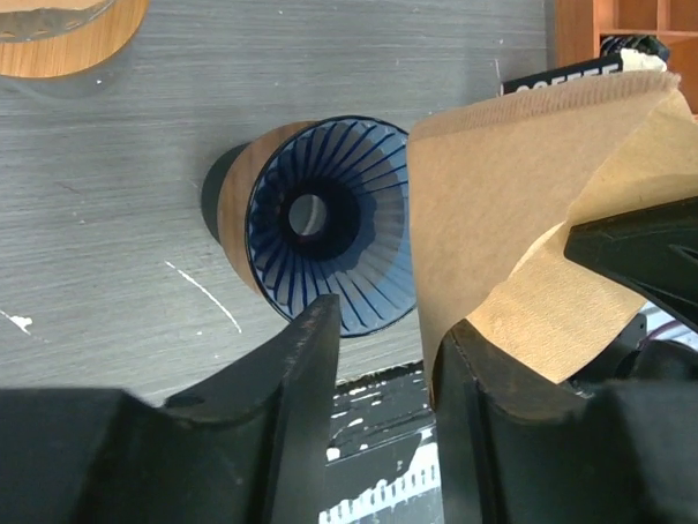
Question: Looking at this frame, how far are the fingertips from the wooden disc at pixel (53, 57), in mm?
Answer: About 171 millimetres.

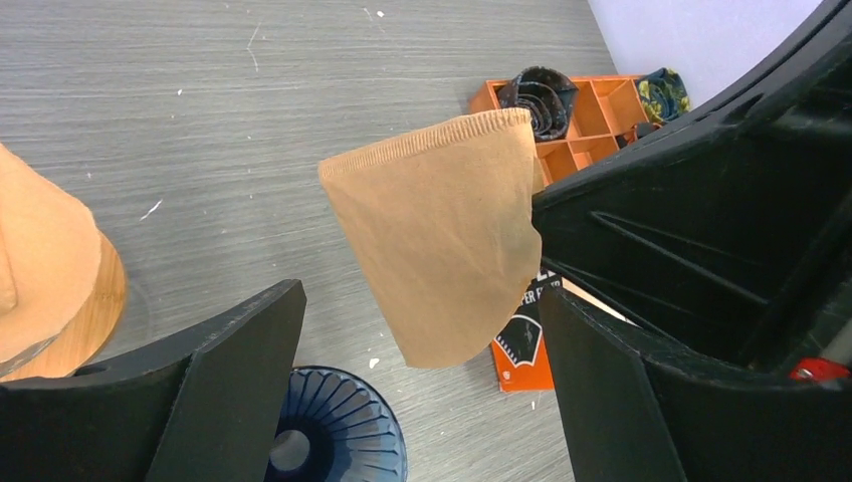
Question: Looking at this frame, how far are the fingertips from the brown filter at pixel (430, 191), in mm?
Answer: About 38 millimetres.

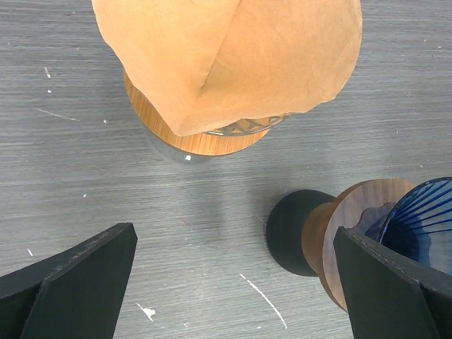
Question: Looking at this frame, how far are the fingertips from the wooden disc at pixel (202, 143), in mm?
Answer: About 75 millimetres.

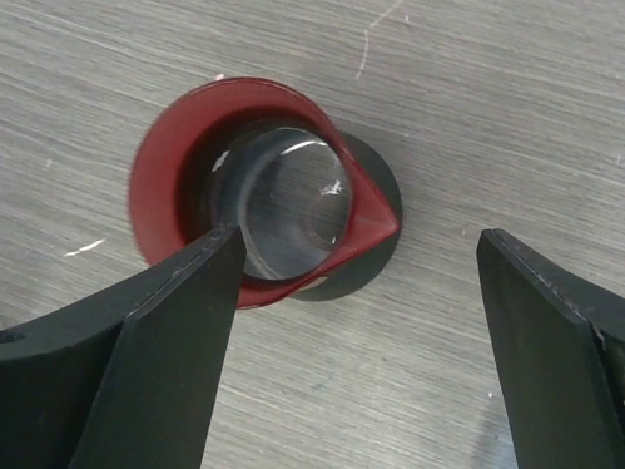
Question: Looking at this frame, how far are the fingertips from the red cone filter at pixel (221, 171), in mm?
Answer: About 87 millimetres.

